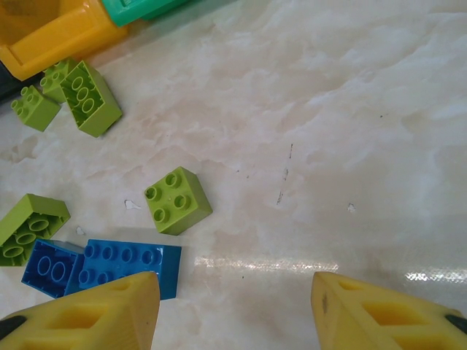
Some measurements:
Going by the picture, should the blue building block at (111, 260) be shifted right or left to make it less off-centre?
right

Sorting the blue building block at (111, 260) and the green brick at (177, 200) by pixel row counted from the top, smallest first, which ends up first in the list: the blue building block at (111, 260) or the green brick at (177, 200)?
the green brick

